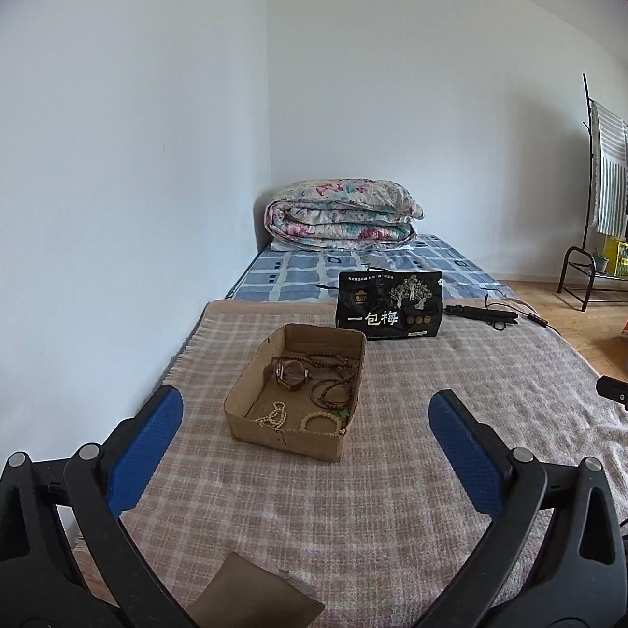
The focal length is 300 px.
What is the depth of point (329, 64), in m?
1.364
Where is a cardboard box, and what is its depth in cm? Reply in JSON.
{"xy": [251, 400], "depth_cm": 45.4}
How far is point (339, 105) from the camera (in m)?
1.478
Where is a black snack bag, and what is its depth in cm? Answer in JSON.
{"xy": [383, 304], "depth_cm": 60.9}
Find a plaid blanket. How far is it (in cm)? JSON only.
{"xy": [378, 528], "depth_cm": 26.0}
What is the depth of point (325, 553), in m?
0.237
